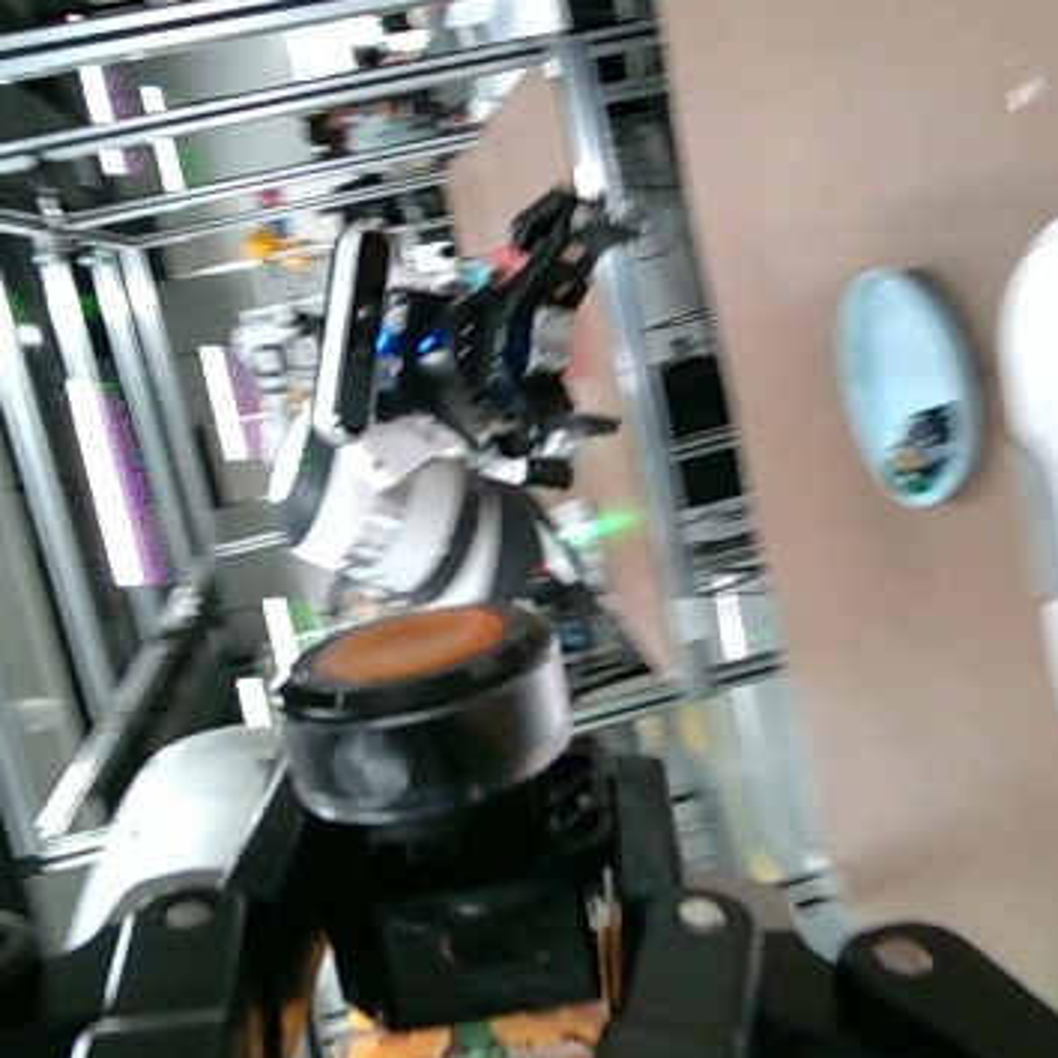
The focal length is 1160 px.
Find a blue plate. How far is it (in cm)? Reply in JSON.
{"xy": [910, 387], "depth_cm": 88.3}
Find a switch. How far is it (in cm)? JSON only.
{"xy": [425, 715], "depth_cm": 12.9}
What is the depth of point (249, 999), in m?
0.110
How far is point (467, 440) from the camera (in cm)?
56.4
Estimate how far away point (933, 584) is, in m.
0.948
